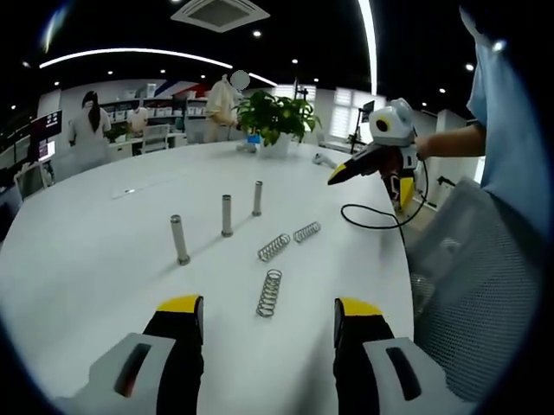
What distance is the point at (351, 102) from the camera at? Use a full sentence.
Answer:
Judging by eye, the point at (351, 102) is 428.1 centimeters from the camera.
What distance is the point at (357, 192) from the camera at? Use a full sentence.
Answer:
Judging by eye, the point at (357, 192) is 50.2 centimeters from the camera.
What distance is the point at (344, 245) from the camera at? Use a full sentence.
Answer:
Judging by eye, the point at (344, 245) is 25.5 centimeters from the camera.
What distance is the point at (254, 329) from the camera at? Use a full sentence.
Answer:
Judging by eye, the point at (254, 329) is 13.0 centimeters from the camera.
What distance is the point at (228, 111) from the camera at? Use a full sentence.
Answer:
Judging by eye, the point at (228, 111) is 132.6 centimeters from the camera.
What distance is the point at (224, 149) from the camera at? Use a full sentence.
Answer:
Judging by eye, the point at (224, 149) is 100.4 centimeters from the camera.
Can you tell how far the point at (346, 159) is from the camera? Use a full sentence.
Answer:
Judging by eye, the point at (346, 159) is 119.0 centimeters from the camera.
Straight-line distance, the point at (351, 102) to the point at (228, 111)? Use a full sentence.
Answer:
The direct distance between the point at (351, 102) and the point at (228, 111) works out to 471.1 centimeters.
